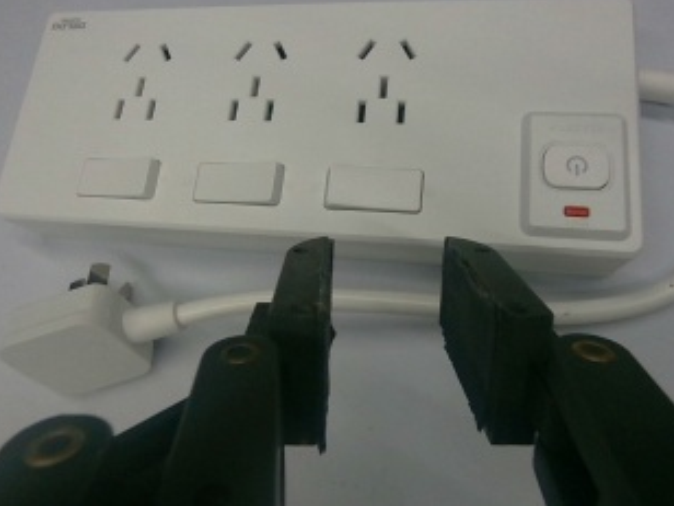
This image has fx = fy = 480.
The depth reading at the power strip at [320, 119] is fifteen centimetres.
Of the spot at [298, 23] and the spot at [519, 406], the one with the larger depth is the spot at [298, 23].
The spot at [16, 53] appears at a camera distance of twenty-two centimetres.
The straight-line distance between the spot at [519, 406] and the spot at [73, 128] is seventeen centimetres.
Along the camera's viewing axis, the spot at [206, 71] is seventeen centimetres out.
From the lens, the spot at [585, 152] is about thirteen centimetres away.
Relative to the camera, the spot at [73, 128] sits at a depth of seventeen centimetres.
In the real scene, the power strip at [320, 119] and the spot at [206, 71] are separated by five centimetres, point to point.
